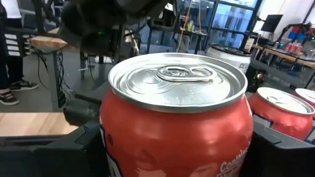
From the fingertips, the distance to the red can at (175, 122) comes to 5.1cm.
